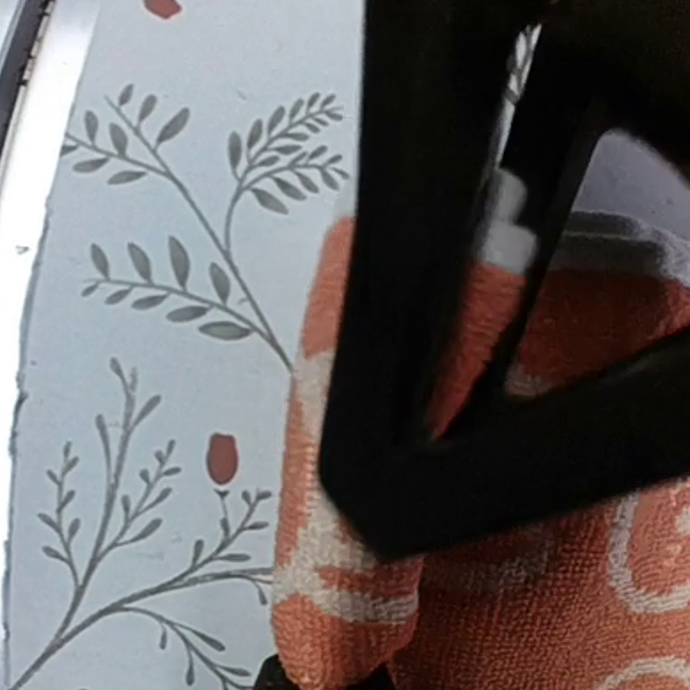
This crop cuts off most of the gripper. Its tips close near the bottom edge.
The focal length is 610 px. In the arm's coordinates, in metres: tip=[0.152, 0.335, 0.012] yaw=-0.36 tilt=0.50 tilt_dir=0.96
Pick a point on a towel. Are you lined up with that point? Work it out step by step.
Towel: pixel (671, 641)
Where the gripper would land: (325, 679)
Error right in the picture ≈ 0.070 m
Error up in the picture ≈ -0.004 m
Picture right, in the arm's axes = (cos(yaw), sin(yaw)) = (cos(-0.36), sin(-0.36)) = (0.936, -0.352)
Picture up, in the arm's axes = (-sin(yaw), cos(yaw)) = (0.352, 0.936)
Move = error right × picture right + error up × picture up = 0.070 × (0.936, -0.352) + (-0.004) × (0.352, 0.936) = (0.064, -0.028) m
Target = tip + move = (0.152, 0.335) + (0.064, -0.028) = (0.216, 0.307) m
Length of the move = √(0.064² + (-0.028)²) = 0.070 m
Lined up (within 0.02 m)? 0.070 ≥ 0.02, so no
